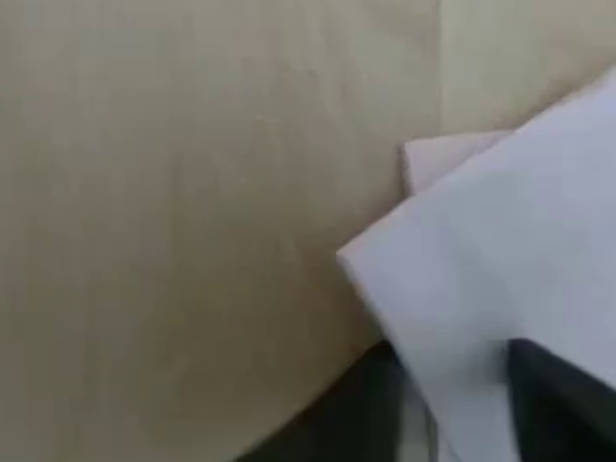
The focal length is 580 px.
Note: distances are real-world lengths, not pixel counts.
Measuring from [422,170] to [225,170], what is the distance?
30 millimetres

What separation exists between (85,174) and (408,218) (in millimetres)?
46

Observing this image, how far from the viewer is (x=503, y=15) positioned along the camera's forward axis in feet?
0.282

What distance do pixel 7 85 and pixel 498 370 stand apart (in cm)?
8.6

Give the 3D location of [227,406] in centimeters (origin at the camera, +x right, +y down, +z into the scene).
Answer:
(-1.2, 2.7, 8.8)

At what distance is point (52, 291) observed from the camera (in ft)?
0.265

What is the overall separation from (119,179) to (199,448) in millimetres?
41

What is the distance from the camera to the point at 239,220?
84 millimetres

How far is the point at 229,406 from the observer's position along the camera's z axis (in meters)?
0.089

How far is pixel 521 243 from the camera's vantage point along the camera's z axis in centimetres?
9.6

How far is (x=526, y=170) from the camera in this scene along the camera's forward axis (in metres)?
0.094

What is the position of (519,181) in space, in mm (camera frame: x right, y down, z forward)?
(36, -8, 94)

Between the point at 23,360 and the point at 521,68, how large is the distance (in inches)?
3.27

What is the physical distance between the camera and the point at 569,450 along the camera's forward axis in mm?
69

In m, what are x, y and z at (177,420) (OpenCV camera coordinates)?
(-0.019, 0.028, 0.087)

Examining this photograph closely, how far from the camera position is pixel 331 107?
84 mm

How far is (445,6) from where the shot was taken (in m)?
0.084
